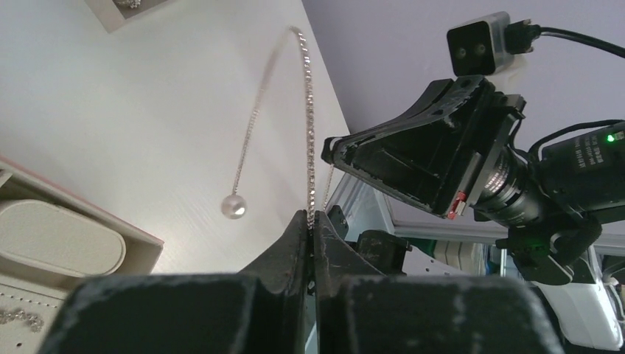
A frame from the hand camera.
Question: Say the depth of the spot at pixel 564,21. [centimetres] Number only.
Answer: 46.5

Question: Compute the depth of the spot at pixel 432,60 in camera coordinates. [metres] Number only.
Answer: 0.577

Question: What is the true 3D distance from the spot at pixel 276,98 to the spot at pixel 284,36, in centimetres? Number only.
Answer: 10.5

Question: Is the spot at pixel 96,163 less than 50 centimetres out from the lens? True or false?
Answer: True.

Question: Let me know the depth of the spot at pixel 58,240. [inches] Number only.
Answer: 7.2

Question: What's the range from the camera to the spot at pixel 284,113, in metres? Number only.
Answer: 0.491

